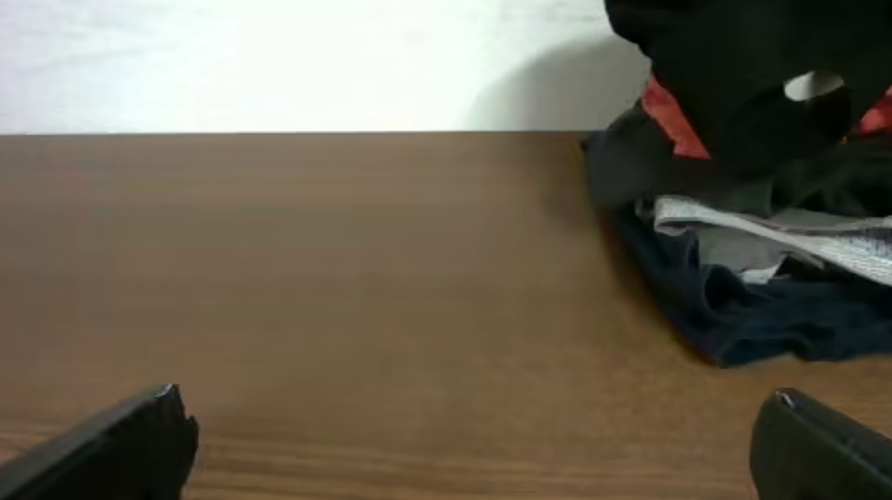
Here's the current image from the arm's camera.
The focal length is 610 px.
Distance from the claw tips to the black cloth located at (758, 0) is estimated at 0.31 m.
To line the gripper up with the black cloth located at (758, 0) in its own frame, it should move 0.15 m right and 0.03 m up.
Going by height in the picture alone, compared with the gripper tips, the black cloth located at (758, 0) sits higher.
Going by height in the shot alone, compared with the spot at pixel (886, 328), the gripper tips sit lower.
